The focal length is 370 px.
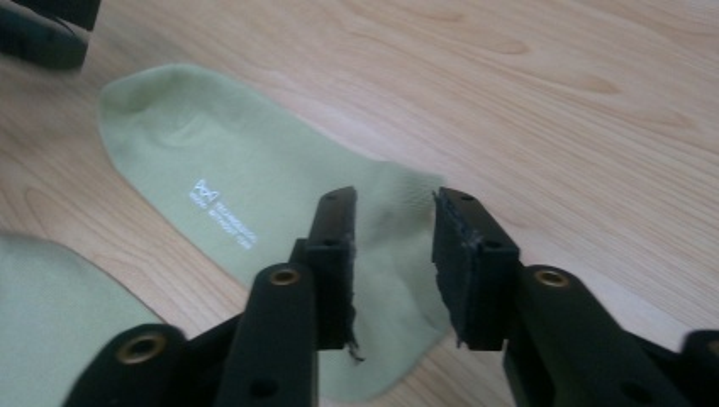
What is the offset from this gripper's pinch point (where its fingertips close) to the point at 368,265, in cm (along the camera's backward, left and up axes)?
(-4.0, 0.5, -1.7)

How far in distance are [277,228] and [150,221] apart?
6.4 centimetres

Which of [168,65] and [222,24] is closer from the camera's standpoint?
[168,65]

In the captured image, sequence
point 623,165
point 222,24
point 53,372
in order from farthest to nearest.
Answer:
point 222,24, point 623,165, point 53,372

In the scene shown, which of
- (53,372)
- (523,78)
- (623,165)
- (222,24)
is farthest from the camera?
(222,24)

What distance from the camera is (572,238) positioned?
0.524ft

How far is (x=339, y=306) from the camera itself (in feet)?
0.25

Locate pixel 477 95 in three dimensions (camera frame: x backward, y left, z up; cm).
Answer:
(-19.3, -6.3, 5.7)

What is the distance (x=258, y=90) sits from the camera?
0.20m

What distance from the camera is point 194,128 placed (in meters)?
0.19

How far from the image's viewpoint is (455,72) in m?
0.20

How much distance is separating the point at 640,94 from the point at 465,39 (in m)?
0.09

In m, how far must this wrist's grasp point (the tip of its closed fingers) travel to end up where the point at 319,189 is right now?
0.07

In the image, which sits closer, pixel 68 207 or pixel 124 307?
pixel 124 307

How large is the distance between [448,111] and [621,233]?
0.316 ft

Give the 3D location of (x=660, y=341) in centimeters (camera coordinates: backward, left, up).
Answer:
(-14.1, -11.7, -5.3)

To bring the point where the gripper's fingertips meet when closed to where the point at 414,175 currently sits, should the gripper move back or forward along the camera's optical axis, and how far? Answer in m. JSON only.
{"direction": "forward", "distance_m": 0.050}

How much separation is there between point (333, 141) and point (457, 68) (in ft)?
0.27

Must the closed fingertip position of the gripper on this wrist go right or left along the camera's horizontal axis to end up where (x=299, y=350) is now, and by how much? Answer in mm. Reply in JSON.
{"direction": "left", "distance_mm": 18}

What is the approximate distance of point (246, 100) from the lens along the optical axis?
0.625ft

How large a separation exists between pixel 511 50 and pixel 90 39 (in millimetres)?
254

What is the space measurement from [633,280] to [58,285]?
0.816 feet

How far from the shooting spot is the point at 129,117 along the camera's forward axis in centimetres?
19.6

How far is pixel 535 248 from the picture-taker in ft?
0.52

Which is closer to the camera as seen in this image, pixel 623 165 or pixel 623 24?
pixel 623 165

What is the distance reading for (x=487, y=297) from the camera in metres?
0.07

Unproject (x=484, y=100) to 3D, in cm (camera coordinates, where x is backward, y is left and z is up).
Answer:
(-19.2, -6.6, 5.4)
